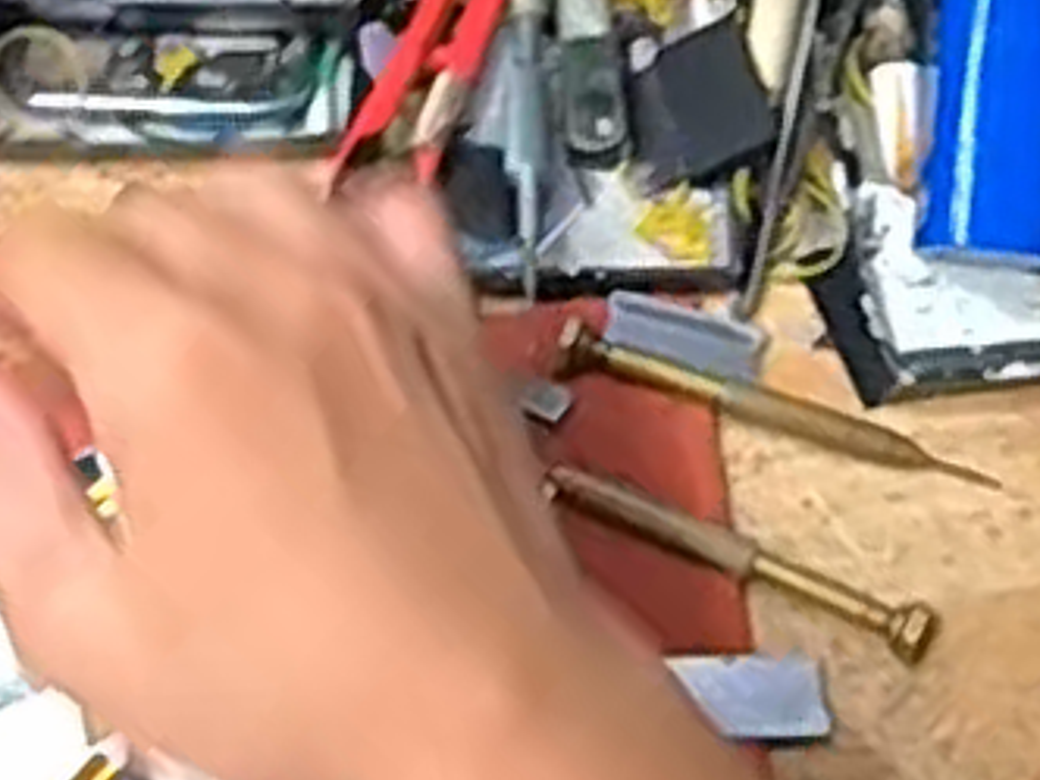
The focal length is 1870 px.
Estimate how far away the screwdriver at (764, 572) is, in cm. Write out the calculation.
Opposite edges: (549, 467), (932, 643)
True span across the line of sight ≈ 9.9 cm
Span in pixels = sqrt((932 - 549)^2 + (643 - 467)^2) = 422 px
Depth = focal length * true span / span in pixels = 1870 * 9.9 / 422 = 43.9 cm
